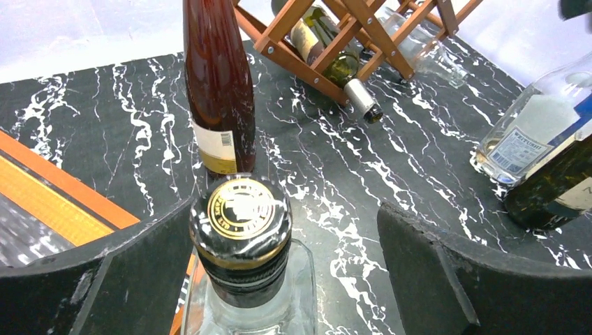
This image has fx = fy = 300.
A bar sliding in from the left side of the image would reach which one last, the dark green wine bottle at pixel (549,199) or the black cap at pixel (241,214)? the dark green wine bottle
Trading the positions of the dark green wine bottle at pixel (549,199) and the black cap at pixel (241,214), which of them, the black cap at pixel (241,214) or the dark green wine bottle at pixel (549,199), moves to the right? the black cap
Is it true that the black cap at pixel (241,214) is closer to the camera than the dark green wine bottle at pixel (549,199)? yes
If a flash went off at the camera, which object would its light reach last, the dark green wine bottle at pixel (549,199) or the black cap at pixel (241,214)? the dark green wine bottle
